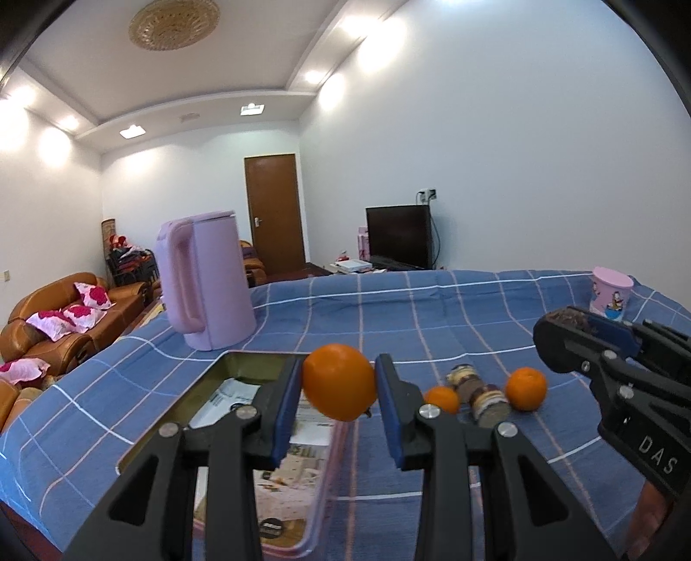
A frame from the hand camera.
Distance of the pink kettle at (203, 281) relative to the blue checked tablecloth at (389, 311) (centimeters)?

Looks like 30.2 cm.

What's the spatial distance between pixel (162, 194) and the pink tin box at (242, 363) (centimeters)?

Somewhere around 437.5 cm.

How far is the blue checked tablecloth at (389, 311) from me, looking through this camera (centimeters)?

The depth is 44.0 cm.

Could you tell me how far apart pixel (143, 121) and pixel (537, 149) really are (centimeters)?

That's roughly 441.5 cm.

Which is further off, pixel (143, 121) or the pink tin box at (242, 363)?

It's pixel (143, 121).

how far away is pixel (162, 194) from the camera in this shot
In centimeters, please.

The depth is 330.7 cm.

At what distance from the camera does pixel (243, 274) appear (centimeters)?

It's roughly 42.4 cm from the lens.

